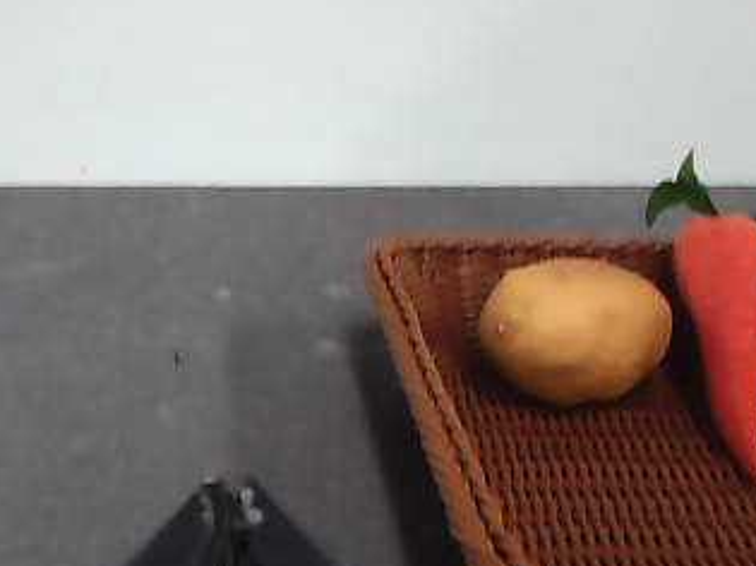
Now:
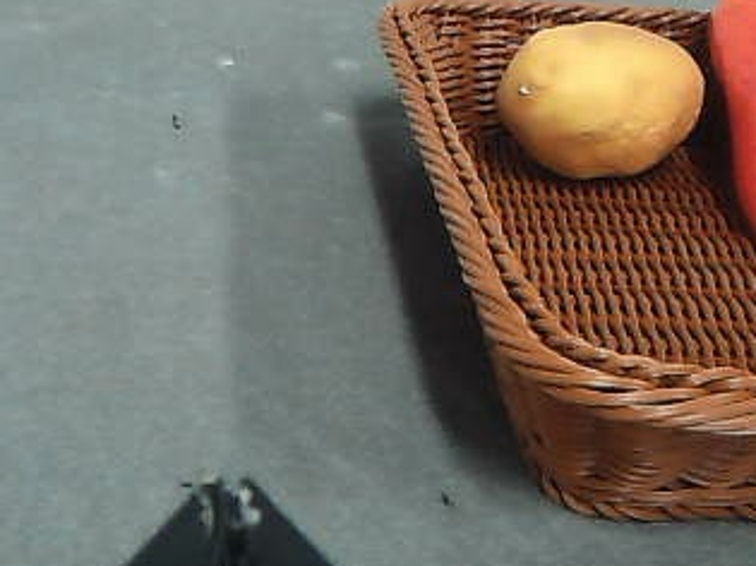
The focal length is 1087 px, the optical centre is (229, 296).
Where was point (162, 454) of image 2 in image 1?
out of view
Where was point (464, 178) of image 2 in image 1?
[447, 425]
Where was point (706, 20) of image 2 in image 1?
[670, 250]
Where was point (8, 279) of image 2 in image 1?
[19, 530]
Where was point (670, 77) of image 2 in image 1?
[638, 309]
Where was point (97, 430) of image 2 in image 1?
out of view
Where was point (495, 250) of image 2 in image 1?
[479, 501]
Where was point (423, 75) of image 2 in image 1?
[405, 318]
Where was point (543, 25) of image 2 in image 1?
[517, 259]
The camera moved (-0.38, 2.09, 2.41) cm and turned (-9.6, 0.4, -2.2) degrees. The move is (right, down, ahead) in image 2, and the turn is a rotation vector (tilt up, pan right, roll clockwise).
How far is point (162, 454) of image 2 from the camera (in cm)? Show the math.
Same point in image 1: out of view, so can't triangulate
Depth by eye ≈ 31.1 cm
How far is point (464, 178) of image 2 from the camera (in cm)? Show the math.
Same point in image 1: (447, 425)
Lens distortion: small
With the camera's turn undone = (447, 425) rotated by (9.6, -0.4, 2.2) degrees = (436, 250)
Parallax in y = 250 - 178 = 72 px
Pixels from centre = 250 - 296 = -46 px
Depth = (focal length * move down - pixels from centre * move ahead) / parallax = (1087 * 2.09 - (-46) * 2.41) / 72 = (2271.83 - (-110.86)) / 72 = 2382.69 / 72 = 33.1 cm
